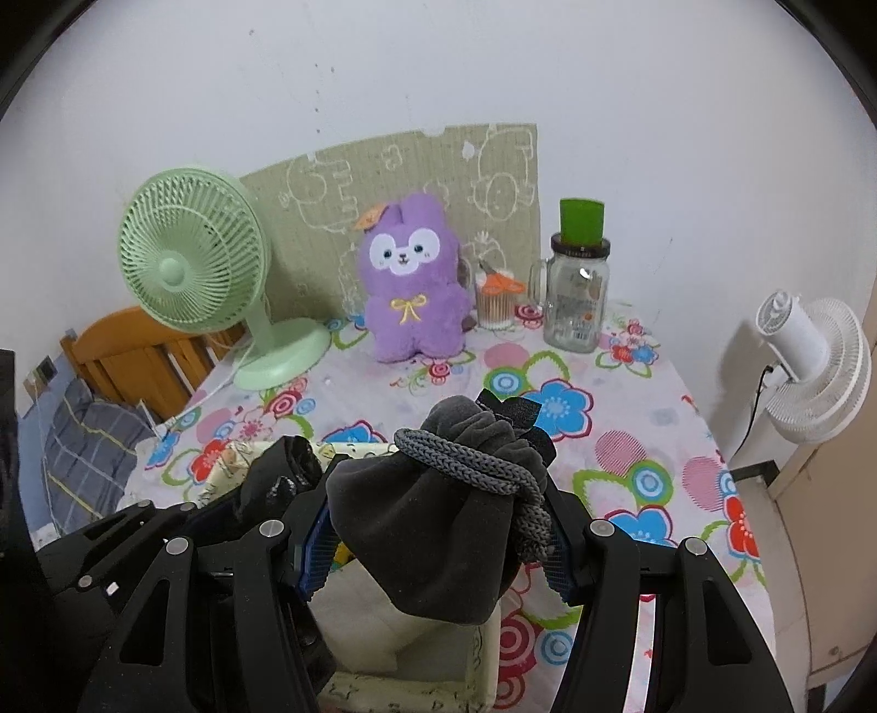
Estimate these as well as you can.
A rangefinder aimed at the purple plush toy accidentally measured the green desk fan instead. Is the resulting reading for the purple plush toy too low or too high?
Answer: too low
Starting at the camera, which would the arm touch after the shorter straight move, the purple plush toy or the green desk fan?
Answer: the green desk fan
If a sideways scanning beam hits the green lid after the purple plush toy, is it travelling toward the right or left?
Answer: right
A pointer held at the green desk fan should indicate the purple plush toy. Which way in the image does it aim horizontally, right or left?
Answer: right
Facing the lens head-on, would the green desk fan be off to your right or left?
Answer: right
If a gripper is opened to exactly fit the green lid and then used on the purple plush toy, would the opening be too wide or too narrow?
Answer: too narrow
